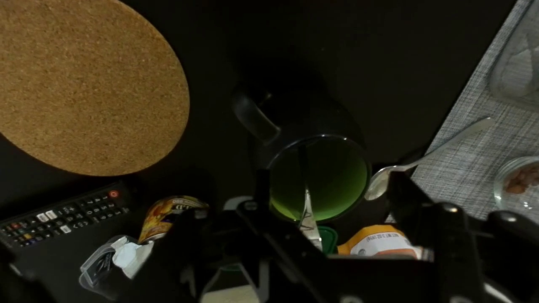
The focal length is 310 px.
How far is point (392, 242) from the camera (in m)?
0.415
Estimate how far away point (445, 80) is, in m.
0.329
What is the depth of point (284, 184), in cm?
26.5
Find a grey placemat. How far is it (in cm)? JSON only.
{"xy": [453, 177], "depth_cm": 40.8}
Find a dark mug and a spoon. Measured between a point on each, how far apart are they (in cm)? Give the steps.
Dark mug: pixel (294, 119), depth ≈ 24.7 cm
Spoon: pixel (377, 190), depth ≈ 39.0 cm
Difference across the image ≈ 13.6 cm
Depth difference = 39.0 − 24.7 = 14.3 cm
Total distance = √(difference across the image² + depth difference²) = √(13.6² + 14.3²) = 19.7 cm
